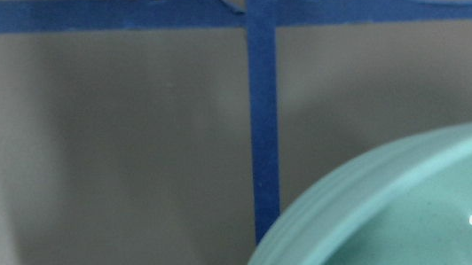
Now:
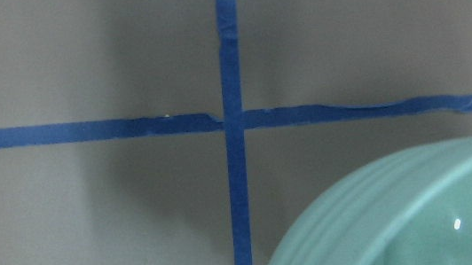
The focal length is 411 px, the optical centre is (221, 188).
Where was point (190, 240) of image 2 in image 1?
[190, 198]
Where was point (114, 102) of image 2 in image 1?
out of view
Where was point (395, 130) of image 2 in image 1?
out of view
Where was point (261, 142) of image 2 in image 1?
[300, 48]
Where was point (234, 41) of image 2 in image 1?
out of view
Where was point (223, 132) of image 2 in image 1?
[243, 29]
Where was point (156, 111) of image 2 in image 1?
out of view
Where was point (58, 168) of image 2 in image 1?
out of view
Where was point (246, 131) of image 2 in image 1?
[278, 29]
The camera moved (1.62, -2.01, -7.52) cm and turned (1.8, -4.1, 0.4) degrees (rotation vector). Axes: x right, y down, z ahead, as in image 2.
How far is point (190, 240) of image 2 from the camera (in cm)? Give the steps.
Match in image 1: (190, 198)
Lens distortion: small
With the camera's turn undone = (190, 198) rotated by (-1.8, 4.1, -0.4) degrees = (220, 211)
Shift in x = 220 - 190 = 30 px
Pixels from centre = 220 - 221 = -1 px
Depth = (focal length × move right - pixels from centre × move ahead) / shift = (411 × 1.62 - (-1) × (-7.52)) / 30 = (665.82 - 7.52) / 30 = 658.3 / 30 = 21.9 cm
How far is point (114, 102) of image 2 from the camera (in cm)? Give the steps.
Match in image 1: out of view, so can't triangulate
Depth ≈ 20.7 cm
